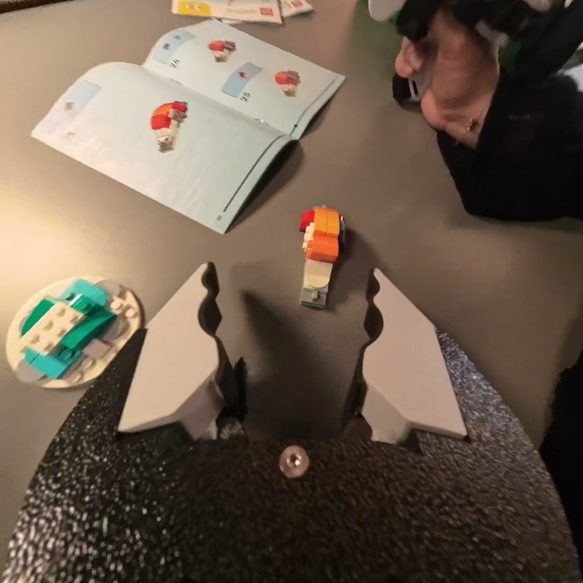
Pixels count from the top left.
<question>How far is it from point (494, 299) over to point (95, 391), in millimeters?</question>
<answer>~240 millimeters</answer>
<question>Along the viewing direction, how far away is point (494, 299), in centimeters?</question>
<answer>~18.6 centimeters</answer>
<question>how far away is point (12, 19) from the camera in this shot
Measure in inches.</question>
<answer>~9.6 inches</answer>
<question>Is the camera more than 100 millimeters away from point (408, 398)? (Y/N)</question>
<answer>N</answer>
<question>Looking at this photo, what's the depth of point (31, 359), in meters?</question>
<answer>~0.123 meters</answer>
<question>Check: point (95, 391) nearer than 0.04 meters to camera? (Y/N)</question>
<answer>N</answer>
